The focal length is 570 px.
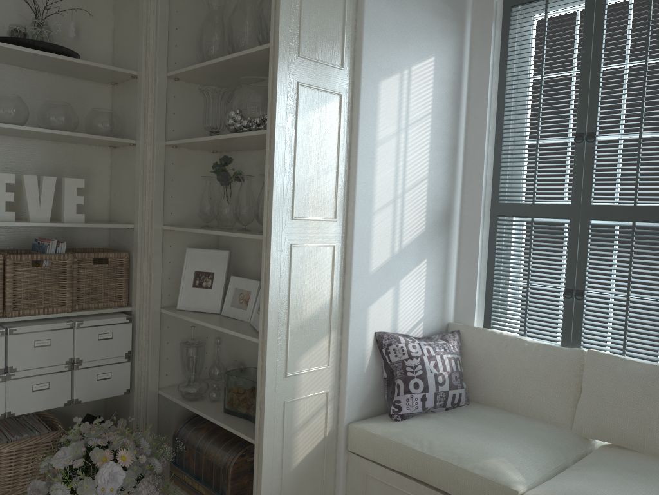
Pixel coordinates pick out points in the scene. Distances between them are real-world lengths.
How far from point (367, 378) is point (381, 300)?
0.34 m

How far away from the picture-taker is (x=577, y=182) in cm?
246

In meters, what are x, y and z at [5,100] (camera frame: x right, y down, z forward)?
(-1.37, -0.62, 2.41)

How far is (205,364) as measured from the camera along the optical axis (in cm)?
304

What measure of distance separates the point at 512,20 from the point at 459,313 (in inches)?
56.5

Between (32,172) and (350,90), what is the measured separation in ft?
5.27

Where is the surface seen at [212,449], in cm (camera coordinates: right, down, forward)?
(-51, 88, 249)

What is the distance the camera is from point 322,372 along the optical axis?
7.68ft

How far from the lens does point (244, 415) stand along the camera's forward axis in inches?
98.2

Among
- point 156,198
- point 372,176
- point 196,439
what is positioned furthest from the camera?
point 156,198

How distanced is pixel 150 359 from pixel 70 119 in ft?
3.88

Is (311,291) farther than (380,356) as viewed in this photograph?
No

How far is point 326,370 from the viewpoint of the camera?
7.73 ft

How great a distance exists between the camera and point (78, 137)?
8.59 feet

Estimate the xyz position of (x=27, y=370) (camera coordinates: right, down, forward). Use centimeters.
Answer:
(-129, 53, 244)

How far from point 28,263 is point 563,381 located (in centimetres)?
235

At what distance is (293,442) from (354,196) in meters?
1.02

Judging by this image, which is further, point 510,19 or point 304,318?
point 510,19

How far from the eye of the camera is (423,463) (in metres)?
2.14

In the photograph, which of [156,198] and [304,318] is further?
[156,198]

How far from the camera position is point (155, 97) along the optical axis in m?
2.72

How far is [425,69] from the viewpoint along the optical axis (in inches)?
103

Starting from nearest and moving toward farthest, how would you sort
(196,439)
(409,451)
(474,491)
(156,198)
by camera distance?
(474,491) < (409,451) < (196,439) < (156,198)
